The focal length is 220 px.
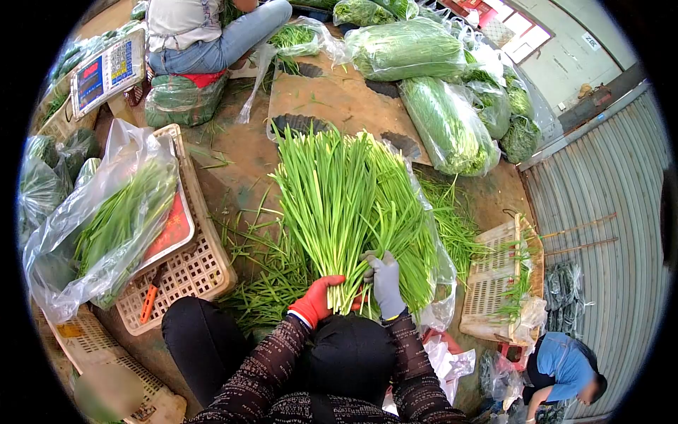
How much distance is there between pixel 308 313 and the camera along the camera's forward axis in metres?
0.406

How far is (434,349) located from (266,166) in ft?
3.101

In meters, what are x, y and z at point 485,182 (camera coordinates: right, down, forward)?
(1.089, -0.270, 1.420)

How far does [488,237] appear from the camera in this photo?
97.6cm

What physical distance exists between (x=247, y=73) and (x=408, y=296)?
120.8cm

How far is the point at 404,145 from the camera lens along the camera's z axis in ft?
3.239

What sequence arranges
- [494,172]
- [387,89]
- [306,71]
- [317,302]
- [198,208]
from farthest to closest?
[494,172]
[387,89]
[306,71]
[198,208]
[317,302]

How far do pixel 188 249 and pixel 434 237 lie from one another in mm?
804

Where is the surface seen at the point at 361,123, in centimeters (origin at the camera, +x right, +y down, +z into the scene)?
(6.5, -39.9, 86.0)

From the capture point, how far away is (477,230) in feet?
3.734

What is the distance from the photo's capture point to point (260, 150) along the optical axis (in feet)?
2.638

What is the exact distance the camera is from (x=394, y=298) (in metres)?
0.396

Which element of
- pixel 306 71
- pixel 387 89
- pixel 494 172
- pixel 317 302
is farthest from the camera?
pixel 494 172

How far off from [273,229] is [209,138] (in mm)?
478

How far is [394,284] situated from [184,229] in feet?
1.540

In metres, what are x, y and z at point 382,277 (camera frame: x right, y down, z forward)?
(0.073, 0.119, 0.417)

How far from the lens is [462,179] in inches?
47.12

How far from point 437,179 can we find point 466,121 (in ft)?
1.222

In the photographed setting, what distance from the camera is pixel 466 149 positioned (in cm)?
80.2

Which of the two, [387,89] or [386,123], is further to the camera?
[387,89]

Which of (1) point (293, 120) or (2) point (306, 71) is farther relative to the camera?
(2) point (306, 71)

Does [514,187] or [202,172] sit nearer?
[202,172]

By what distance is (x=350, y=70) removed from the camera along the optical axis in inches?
37.80
